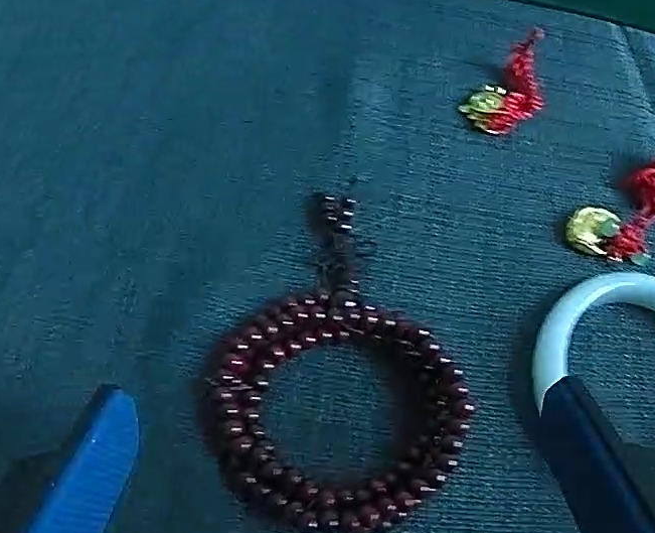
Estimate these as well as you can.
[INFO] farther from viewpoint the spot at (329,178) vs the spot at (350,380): The spot at (329,178)
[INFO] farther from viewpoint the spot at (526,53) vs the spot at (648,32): The spot at (648,32)
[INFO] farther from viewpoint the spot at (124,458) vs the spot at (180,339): The spot at (180,339)
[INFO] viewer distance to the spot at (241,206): 18.3 cm
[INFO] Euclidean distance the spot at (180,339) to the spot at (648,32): 25.1 cm
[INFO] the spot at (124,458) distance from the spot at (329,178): 11.4 cm
